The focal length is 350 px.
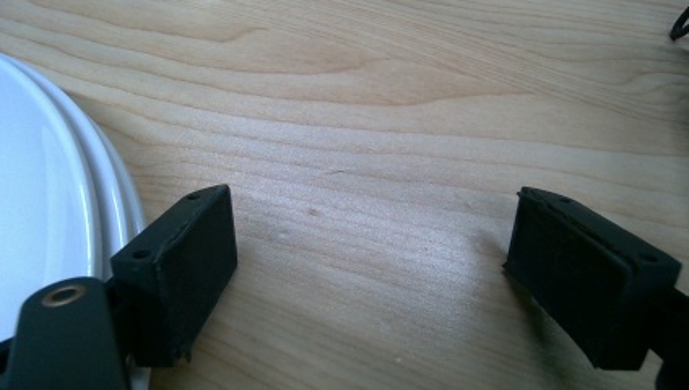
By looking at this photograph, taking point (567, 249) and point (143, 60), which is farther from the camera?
point (143, 60)

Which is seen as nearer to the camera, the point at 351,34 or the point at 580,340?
the point at 580,340

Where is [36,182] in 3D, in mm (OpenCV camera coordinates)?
(-87, -4, 99)

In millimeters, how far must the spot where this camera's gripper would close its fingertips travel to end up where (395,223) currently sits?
9

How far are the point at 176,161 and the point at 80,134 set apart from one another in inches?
1.10

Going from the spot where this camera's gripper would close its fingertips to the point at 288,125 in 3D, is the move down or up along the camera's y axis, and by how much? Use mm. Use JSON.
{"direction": "up", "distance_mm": 33}

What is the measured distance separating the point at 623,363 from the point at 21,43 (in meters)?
0.22

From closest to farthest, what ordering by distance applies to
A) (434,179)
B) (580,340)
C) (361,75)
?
(580,340) < (434,179) < (361,75)

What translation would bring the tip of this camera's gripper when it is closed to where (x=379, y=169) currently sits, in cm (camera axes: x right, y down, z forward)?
(0.3, -1.7, 0.3)

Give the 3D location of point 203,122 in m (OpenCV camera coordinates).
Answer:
(-0.049, -0.026, 0.123)

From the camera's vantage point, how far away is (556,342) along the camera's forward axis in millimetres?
91

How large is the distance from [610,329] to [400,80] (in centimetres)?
10.0

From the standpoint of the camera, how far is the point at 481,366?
88 millimetres

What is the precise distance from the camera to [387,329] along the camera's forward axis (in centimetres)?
9.2

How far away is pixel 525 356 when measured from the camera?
89 millimetres

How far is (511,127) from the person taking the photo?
123 millimetres

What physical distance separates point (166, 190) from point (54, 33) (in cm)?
9.6

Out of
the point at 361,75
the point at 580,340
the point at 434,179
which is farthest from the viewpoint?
the point at 361,75

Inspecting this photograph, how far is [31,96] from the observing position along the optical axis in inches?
3.80

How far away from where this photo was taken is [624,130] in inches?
4.83

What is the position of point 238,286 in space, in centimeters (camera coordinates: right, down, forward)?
(-2.9, 2.5, 9.7)

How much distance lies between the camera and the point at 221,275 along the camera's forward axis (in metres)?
0.08

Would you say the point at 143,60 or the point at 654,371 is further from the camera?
the point at 143,60

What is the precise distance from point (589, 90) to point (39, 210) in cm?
18.5

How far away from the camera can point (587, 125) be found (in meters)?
0.12

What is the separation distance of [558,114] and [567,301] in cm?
8.0

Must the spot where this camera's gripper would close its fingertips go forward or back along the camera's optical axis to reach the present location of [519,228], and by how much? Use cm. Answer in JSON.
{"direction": "back", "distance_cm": 2.5}
